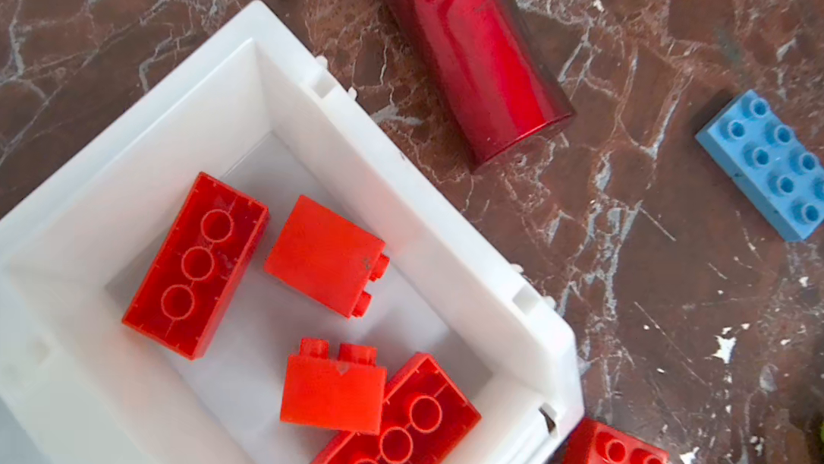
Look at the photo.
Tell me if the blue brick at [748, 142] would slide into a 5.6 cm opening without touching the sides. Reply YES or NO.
YES
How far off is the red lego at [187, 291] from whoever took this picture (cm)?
20.5 cm
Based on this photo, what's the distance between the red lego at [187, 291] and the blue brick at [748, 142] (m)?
0.266 m
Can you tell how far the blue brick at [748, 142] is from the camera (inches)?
9.5 in
